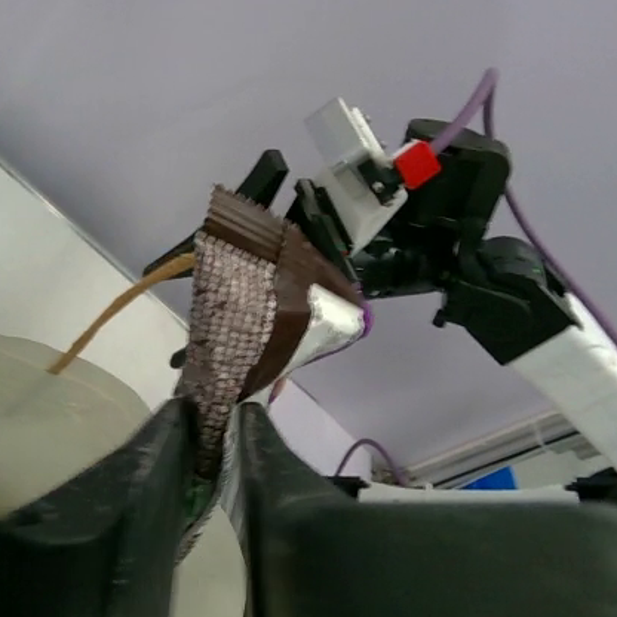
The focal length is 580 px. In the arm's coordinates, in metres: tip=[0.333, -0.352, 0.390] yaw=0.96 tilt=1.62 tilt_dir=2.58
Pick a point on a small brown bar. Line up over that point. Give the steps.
Small brown bar: pixel (242, 306)
Spot straight below the gripper: (212, 413)
Error right in the picture ≈ -0.011 m, ignoring height (the point only appears right of the landing spot because of the viewpoint)
Error up in the picture ≈ 0.014 m
Picture right, in the arm's axes = (cos(yaw), sin(yaw)) = (cos(0.96), sin(0.96)) = (0.574, 0.819)
Picture up, in the arm's axes = (-sin(yaw), cos(yaw)) = (-0.819, 0.574)
Move = error right · picture right + error up · picture up = -0.011 · (0.574, 0.819) + 0.014 · (-0.819, 0.574) = (-0.018, -0.001) m
Target = tip + move = (0.333, -0.352) + (-0.018, -0.001) = (0.315, -0.353) m
Length of the move = √((-0.018)² + (-0.001)²) = 0.018 m
Lined up before moving (within 0.02 m)? 0.018 < 0.02, so yes
